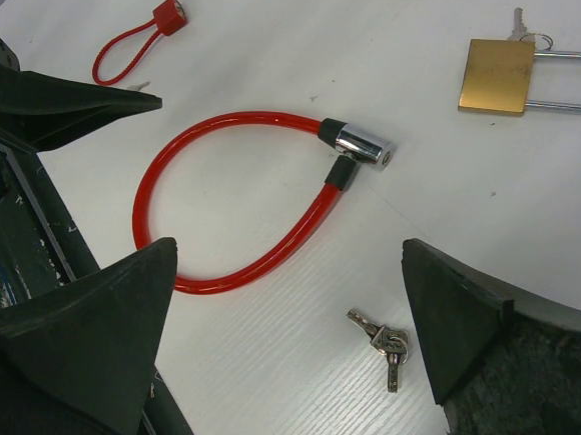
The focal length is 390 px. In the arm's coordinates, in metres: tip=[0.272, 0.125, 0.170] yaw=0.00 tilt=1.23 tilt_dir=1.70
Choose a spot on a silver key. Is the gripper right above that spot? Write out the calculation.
Silver key: at (391, 342)
Spot straight below the gripper: (367, 291)
Error right in the picture ≈ 0.015 m
Error up in the picture ≈ -0.036 m
Picture right, in the arm's axes = (cos(yaw), sin(yaw)) = (cos(0.00), sin(0.00)) = (1.000, 0.000)
Picture up, in the arm's axes = (-sin(yaw), cos(yaw)) = (0.000, 1.000)
Move = error right * picture right + error up * picture up = 0.015 * (1.000, 0.000) + (-0.036) * (0.000, 1.000) = (0.015, -0.036) m
Target = tip + move = (0.272, 0.125) + (0.015, -0.036) = (0.287, 0.089) m
Distance to move = sqrt(0.015^2 + (-0.036)^2) = 0.039 m
Lined up (within 0.02 m)? 0.039 >= 0.02, so no
